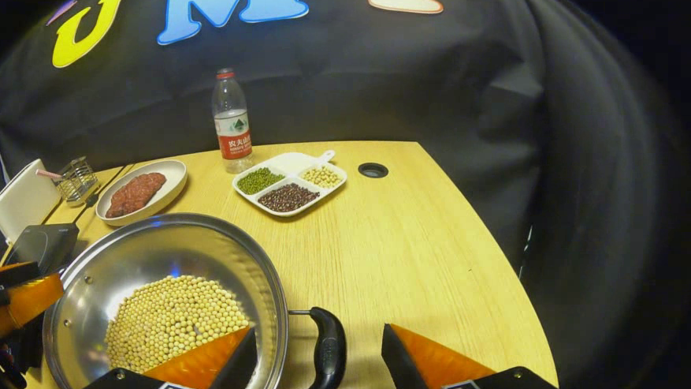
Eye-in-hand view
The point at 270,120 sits 0.53 meters from the camera.
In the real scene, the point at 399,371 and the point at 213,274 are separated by 0.20 meters, point to point.
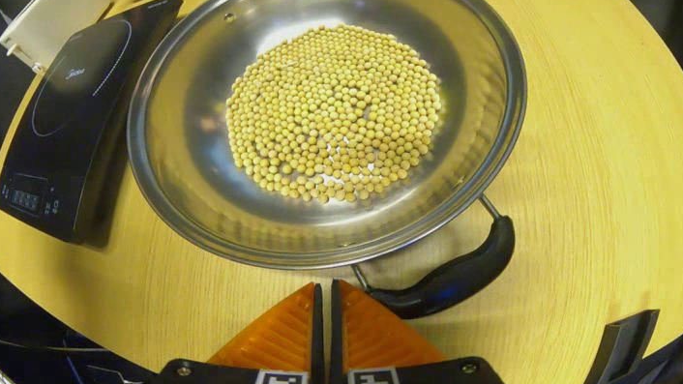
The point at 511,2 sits 0.25 meters from the camera.
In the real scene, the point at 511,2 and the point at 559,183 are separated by 0.24 meters, point to point.
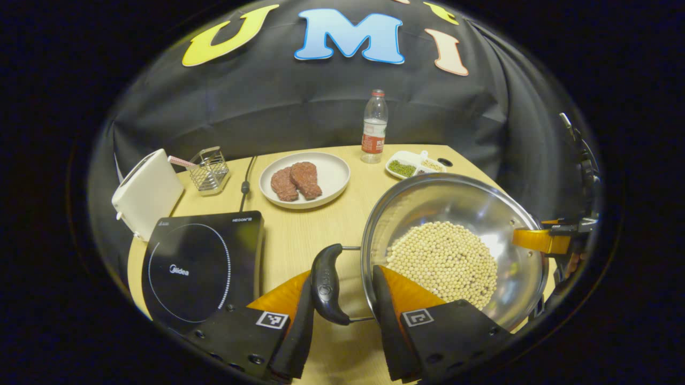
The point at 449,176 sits 0.23 meters from the camera.
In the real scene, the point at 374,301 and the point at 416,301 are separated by 0.03 meters, point to point.
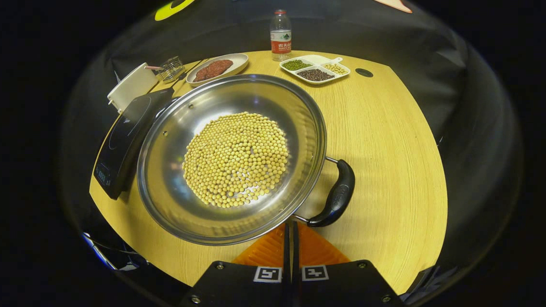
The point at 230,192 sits 0.19 meters from the camera.
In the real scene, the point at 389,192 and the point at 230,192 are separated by 0.22 meters, point to point.
